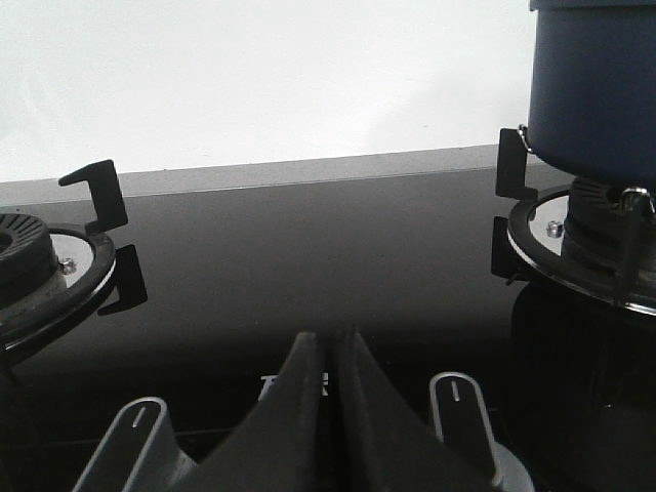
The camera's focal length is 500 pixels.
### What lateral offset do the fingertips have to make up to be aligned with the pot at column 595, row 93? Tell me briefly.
5 inches to the right, roughly.

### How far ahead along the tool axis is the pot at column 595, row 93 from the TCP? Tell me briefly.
Approx. 6 inches.

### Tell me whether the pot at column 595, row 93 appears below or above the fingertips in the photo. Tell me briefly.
The pot at column 595, row 93 appears above the fingertips in the photo.

